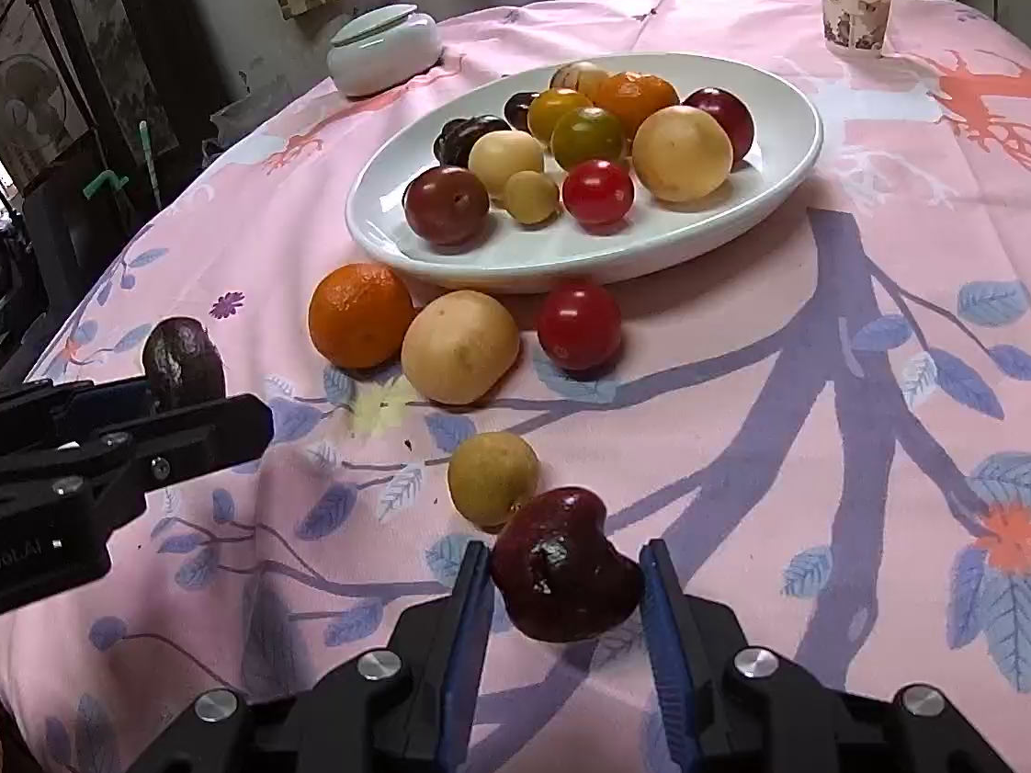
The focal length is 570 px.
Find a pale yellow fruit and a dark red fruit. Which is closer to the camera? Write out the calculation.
Pale yellow fruit: at (462, 339), depth: about 19.2 cm
Dark red fruit: at (564, 579), depth: about 10.9 cm
Compare the depths: 10.9 < 19.2
Closer to the camera: dark red fruit
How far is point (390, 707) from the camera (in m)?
0.070
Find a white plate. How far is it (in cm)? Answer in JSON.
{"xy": [385, 173], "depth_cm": 30.6}
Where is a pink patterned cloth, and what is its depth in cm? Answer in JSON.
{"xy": [968, 426], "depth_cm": 15.3}
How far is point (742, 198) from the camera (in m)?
0.242
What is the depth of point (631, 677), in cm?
13.5
